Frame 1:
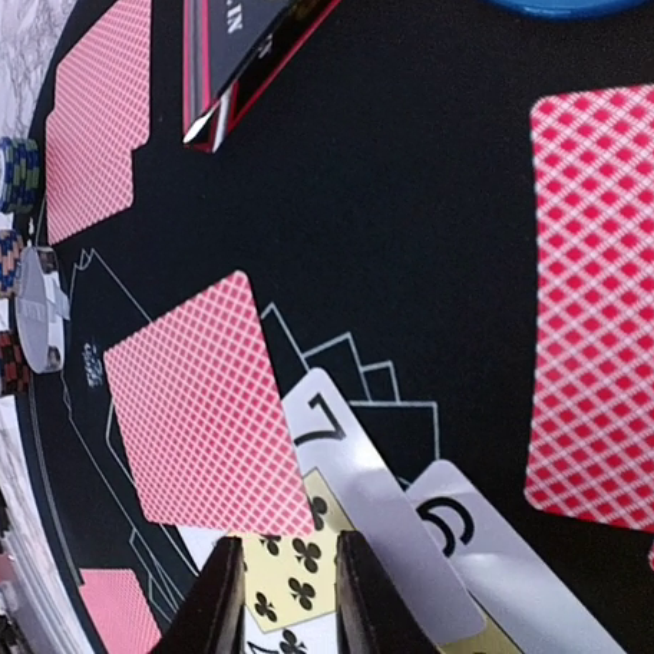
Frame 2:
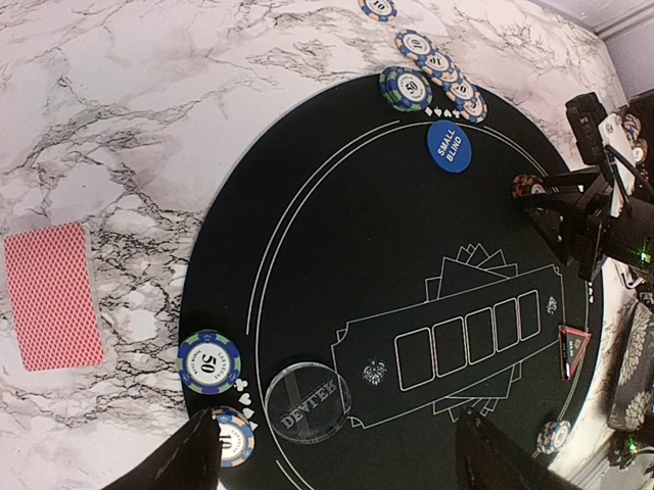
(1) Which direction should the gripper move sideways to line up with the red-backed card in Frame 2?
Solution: left
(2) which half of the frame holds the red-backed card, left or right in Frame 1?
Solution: right
